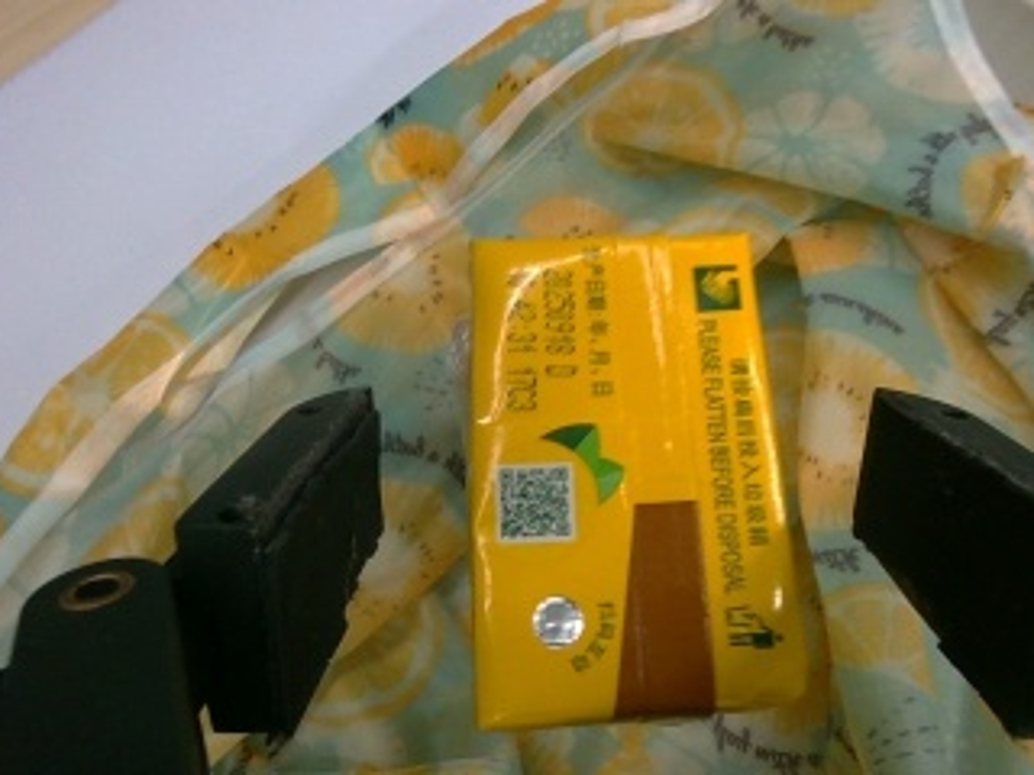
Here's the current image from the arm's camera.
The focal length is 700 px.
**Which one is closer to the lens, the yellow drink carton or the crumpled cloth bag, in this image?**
The yellow drink carton

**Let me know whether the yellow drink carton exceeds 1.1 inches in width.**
Yes

